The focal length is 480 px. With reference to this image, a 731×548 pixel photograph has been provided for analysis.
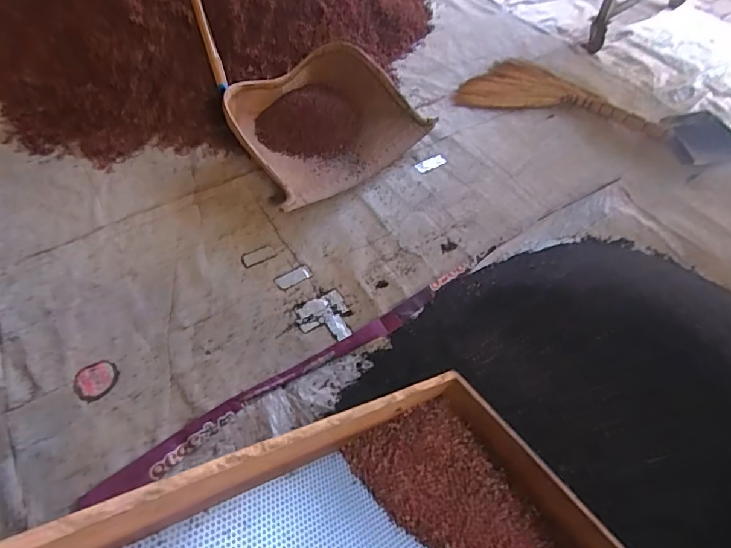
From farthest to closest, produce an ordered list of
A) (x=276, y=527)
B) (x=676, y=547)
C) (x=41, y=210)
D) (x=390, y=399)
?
(x=41, y=210), (x=676, y=547), (x=390, y=399), (x=276, y=527)

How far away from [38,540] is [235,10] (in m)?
1.801

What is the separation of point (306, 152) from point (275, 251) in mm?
427

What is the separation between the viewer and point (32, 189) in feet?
5.214

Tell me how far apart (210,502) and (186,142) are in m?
1.486

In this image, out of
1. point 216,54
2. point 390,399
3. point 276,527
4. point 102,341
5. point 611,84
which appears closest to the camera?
point 276,527

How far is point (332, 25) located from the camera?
185.4cm

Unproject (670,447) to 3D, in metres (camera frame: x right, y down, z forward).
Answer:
(0.661, 0.379, 1.117)

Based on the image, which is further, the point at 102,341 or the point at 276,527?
the point at 102,341

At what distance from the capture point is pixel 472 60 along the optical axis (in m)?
2.045

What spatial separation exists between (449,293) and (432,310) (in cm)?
7.6

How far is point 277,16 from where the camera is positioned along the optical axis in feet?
5.838

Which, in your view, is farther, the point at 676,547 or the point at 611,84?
the point at 611,84

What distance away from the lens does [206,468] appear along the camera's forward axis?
0.512 meters

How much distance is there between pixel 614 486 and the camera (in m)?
1.084

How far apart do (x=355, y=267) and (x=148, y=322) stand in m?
0.628

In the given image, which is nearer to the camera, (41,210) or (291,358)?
(291,358)

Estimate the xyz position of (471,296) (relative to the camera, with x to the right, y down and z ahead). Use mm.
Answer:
(298, 65, 1404)

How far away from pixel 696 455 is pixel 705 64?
62.98 inches

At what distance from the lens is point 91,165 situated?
5.452 ft

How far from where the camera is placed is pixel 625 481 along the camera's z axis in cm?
108.7

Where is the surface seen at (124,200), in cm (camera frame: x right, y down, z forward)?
(-85.2, -26.2, 162.9)

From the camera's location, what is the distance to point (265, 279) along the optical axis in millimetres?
1436
